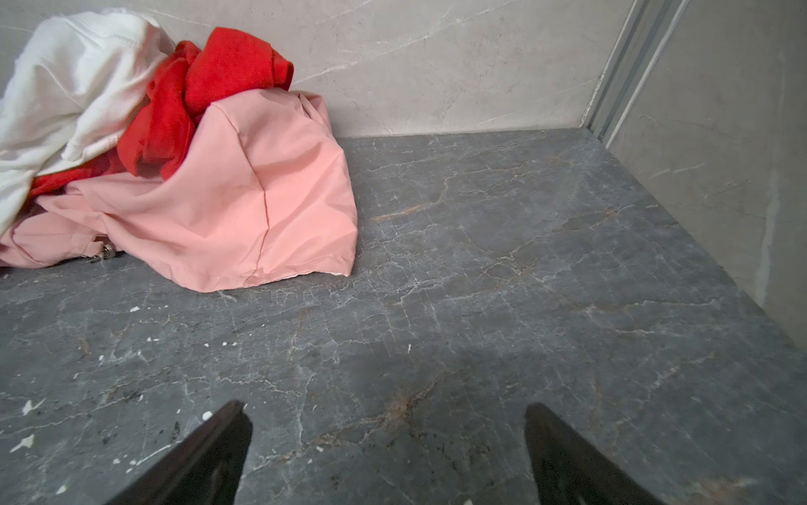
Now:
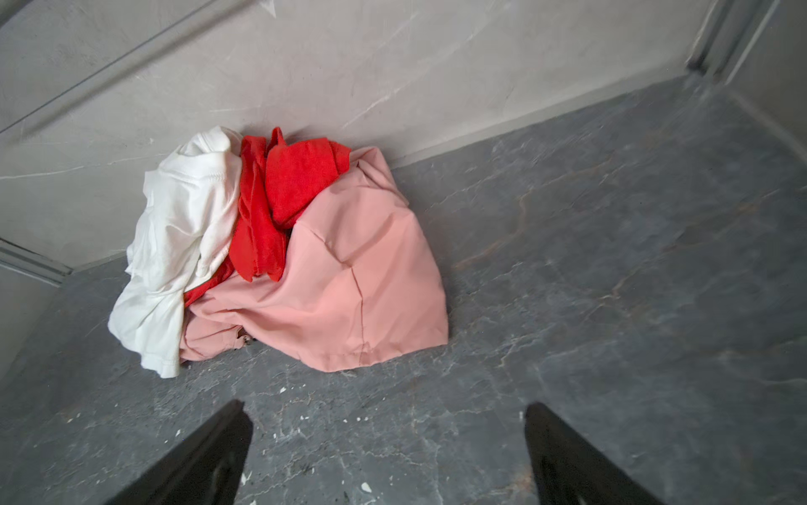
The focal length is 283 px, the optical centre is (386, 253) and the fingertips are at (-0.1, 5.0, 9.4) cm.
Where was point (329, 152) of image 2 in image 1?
[268, 52]
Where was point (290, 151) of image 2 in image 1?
[225, 34]
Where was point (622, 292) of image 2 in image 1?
[516, 256]
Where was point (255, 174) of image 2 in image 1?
[177, 60]
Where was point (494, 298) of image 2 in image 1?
[406, 248]
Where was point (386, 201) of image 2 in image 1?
[319, 131]
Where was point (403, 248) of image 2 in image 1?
[326, 178]
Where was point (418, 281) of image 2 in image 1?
[334, 212]
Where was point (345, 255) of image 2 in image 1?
[260, 163]
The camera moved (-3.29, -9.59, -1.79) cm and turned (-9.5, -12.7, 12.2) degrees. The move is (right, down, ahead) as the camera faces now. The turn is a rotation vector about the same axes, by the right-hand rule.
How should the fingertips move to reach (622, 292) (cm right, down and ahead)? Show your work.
In image 1: (516, 256)
Lens distortion: small
With the camera's turn undone = (516, 256) rotated by (9.5, 12.7, -12.2) degrees = (598, 166)
Parallax in y = 166 - 292 = -126 px
Pixels from centre = 166 - 253 = -87 px
Depth = (focal length * move down - pixels from centre * move ahead) / parallax = (283 * (-9.59) - (-87) * (-1.79)) / (-126) = (-2713.97 - 155.73) / (-126) = -2869.7 / (-126) = 22.8 cm
Right of the camera = (x - centre x) * depth / focal length = (622 - 386) * 22.8 / 283 = 19.0 cm
Down from the camera = (y - centre y) * depth / focal length = (292 - 253) * 22.8 / 283 = 3.1 cm
Offset = (right, down, depth) - fingertips = (19.0, 3.1, 22.8) - (-0.1, 5.0, 9.4) = (19.1, -1.9, 13.4) cm
Is that point where the fingertips would close? no
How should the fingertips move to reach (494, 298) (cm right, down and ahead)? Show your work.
In image 1: (406, 248)
Lens distortion: small
With the camera's turn undone = (406, 248) rotated by (9.5, 12.7, -12.2) degrees = (465, 188)
Parallax in y = 188 - 298 = -110 px
Pixels from centre = 188 - 253 = -65 px
Depth = (focal length * move down - pixels from centre * move ahead) / parallax = (283 * (-9.59) - (-65) * (-1.79)) / (-110) = (-2713.97 - 116.35) / (-110) = -2830.32 / (-110) = 25.7 cm
Right of the camera ~ 9.8 cm
Down from the camera ~ 3.9 cm
Offset = (right, down, depth) - fingertips = (9.8, 3.9, 25.7) - (-0.1, 5.0, 9.4) = (9.9, -1.1, 16.3) cm
Is that point where the fingertips would close? no
